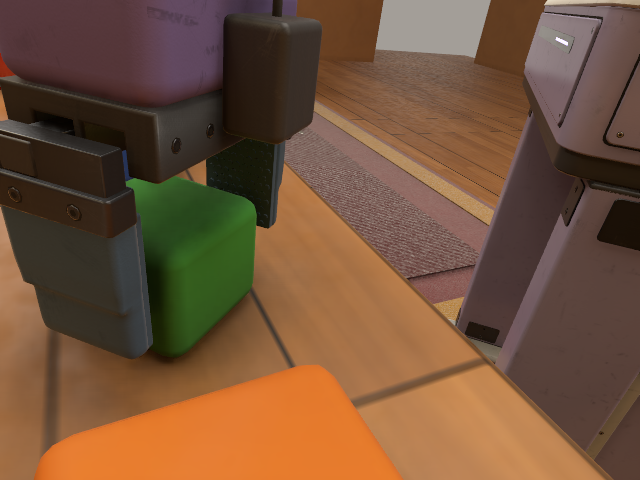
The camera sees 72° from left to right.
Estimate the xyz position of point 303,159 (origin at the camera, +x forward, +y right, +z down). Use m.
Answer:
(2.537, -0.095, -0.464)

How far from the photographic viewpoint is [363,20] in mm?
6259

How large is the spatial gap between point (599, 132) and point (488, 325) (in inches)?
30.83

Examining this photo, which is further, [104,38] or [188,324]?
[188,324]

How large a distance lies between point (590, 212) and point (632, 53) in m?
0.135

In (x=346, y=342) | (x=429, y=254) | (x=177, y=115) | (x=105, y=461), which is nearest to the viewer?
(x=105, y=461)

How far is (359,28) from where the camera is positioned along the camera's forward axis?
20.645 feet

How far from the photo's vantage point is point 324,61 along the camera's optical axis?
616.5 cm

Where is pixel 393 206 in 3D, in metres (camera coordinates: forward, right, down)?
(2.120, 0.354, -0.161)

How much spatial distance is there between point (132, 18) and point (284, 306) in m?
0.151

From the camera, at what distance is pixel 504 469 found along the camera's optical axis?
0.522 feet

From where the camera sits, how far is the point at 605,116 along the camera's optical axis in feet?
1.200

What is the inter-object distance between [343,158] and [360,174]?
246 millimetres

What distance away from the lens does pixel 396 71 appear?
6142 mm

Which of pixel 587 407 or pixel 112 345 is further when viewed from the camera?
pixel 587 407

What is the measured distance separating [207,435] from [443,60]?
8.784 metres

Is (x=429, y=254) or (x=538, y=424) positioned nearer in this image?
(x=538, y=424)

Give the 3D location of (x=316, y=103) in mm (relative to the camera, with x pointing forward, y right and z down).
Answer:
(3786, -30, -1175)

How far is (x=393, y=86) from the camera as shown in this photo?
5.118m

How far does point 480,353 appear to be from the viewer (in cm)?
21.3

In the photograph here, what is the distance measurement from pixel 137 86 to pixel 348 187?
216.9 cm

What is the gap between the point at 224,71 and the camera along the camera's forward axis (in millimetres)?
134

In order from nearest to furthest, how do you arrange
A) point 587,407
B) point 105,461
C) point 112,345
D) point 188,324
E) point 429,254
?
1. point 105,461
2. point 112,345
3. point 188,324
4. point 587,407
5. point 429,254
